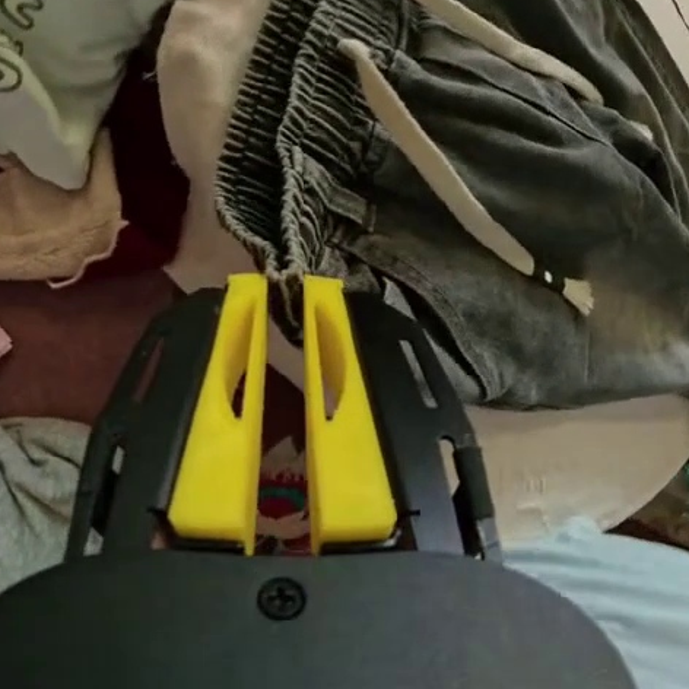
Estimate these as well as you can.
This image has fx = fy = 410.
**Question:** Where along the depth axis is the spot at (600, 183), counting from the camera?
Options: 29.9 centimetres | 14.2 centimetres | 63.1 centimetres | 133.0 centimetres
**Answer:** 29.9 centimetres

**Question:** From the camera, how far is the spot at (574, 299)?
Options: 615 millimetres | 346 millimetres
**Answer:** 346 millimetres

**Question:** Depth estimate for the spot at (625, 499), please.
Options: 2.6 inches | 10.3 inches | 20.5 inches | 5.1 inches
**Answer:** 20.5 inches

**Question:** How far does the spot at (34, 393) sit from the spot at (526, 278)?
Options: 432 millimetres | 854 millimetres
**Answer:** 432 millimetres

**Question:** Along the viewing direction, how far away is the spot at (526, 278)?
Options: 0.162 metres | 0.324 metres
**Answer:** 0.324 metres

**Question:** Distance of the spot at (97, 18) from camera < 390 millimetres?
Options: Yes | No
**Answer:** Yes

